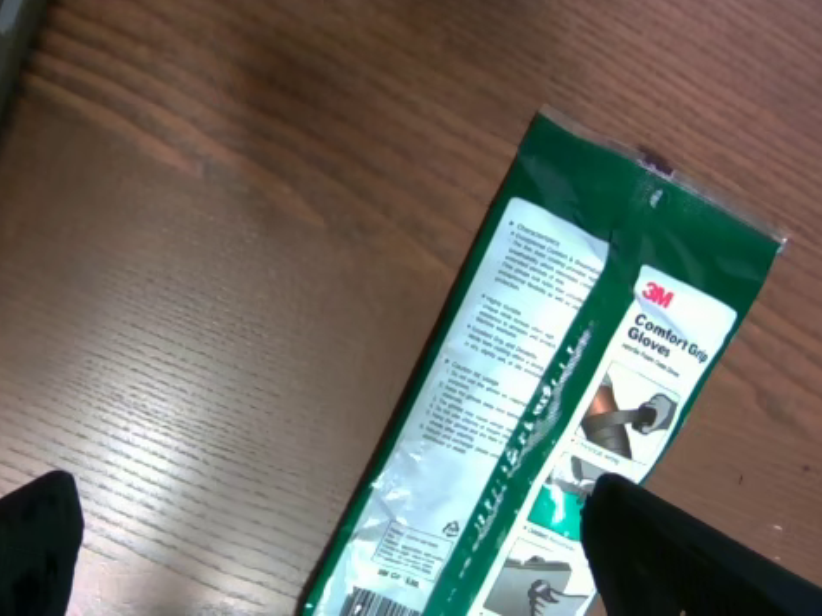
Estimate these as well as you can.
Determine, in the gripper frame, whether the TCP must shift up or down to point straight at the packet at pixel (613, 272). down
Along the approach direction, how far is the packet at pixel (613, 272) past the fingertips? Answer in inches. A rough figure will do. about 7 in
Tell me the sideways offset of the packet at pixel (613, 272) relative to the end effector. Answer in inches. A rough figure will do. right 5 in
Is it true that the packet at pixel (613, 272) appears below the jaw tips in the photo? no
